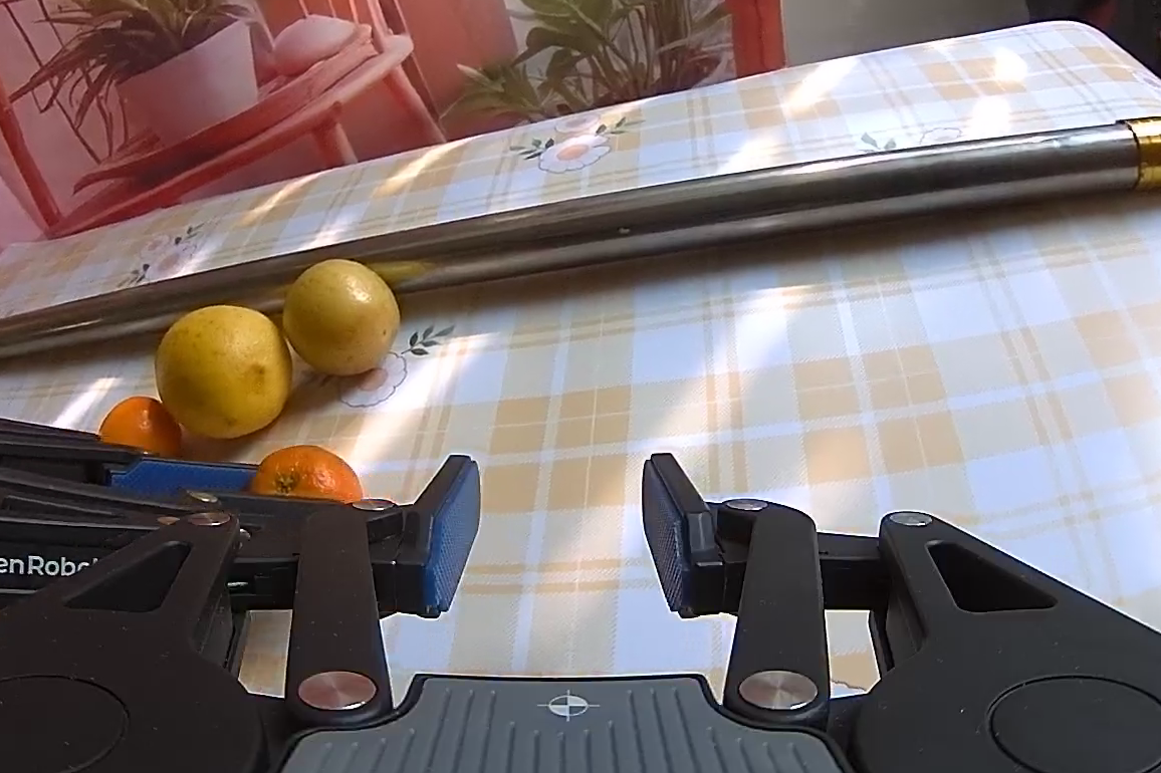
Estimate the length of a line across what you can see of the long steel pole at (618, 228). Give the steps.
Physical size ≈ 2.8 cm
Opposite edges: (613, 193), (624, 261)
Size in pixels = √((624 - 613)² + (261 - 193)²) = 69 px
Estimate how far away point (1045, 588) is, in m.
0.066
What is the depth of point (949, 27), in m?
1.238
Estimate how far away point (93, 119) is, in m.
0.619
